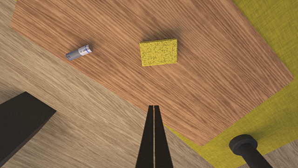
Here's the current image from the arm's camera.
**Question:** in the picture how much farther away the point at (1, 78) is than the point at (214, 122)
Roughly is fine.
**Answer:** around 85 centimetres

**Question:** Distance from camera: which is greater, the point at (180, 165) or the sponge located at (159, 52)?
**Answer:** the point at (180, 165)

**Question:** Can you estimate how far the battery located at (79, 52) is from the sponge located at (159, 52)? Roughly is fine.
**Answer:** around 19 centimetres

